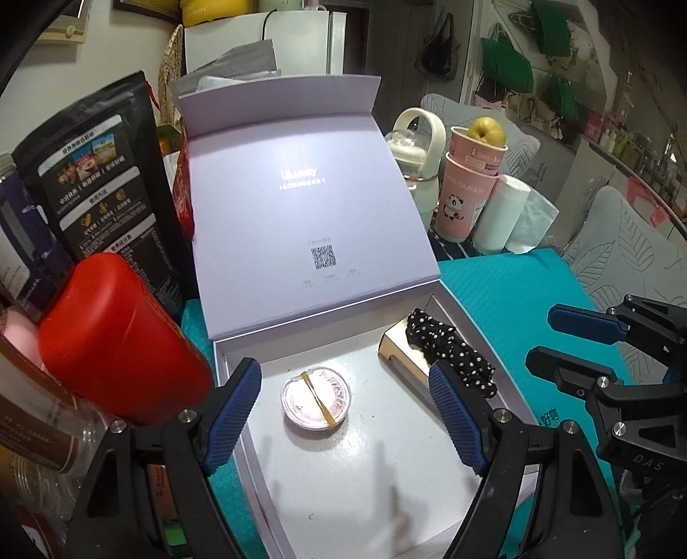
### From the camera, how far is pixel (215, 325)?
19.5 cm.

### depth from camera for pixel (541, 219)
32.5 cm.

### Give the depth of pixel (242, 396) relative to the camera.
9.2 cm.

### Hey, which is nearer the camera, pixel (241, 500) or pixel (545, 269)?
Pixel (241, 500).

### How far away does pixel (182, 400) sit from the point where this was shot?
17.0 cm.

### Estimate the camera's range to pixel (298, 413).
18.3 cm.

